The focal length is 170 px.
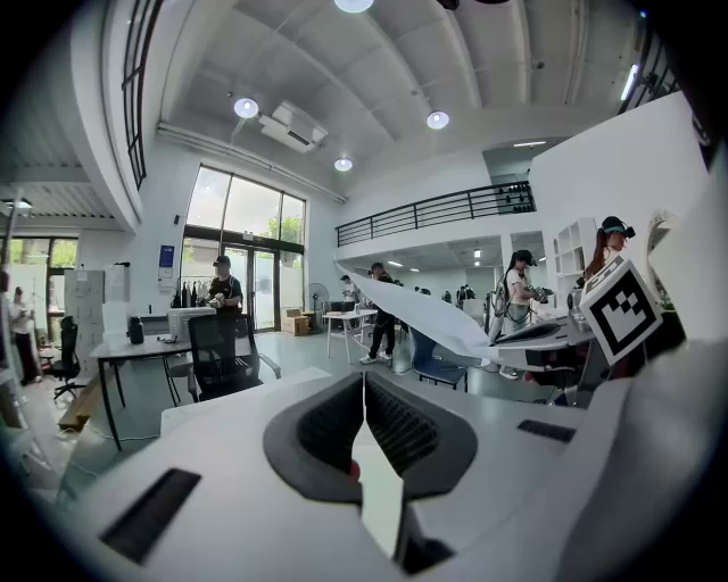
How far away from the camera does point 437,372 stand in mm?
1446

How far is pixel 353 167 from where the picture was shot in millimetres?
6386

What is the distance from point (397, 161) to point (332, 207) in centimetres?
314.8

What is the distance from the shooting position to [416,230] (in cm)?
500.0

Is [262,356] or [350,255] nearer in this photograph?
[262,356]

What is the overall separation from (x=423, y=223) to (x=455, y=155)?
2.464 m

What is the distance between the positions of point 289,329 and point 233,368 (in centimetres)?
417.7

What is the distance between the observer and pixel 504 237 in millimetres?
3526

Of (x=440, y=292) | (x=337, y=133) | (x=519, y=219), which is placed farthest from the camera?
(x=440, y=292)

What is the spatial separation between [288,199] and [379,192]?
332.4 cm

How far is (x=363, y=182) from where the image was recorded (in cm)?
623.0

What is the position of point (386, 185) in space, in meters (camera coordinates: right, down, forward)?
(0.838, -3.640, 5.648)

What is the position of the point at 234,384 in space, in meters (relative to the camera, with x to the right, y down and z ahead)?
(-1.002, 0.768, 1.067)

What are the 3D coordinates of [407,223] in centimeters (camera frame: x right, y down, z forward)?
(143.0, -203.5, 521.5)

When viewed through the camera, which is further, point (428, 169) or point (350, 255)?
point (350, 255)

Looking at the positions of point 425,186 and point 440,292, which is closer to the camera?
point 425,186

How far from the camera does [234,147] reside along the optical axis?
129.72 inches

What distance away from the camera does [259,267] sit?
16.149 feet

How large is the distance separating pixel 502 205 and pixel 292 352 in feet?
20.740

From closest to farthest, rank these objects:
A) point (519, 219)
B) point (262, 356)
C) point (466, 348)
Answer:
1. point (466, 348)
2. point (262, 356)
3. point (519, 219)

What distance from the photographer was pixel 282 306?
5475 millimetres

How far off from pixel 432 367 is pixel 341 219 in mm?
6710

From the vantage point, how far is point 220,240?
3824 mm
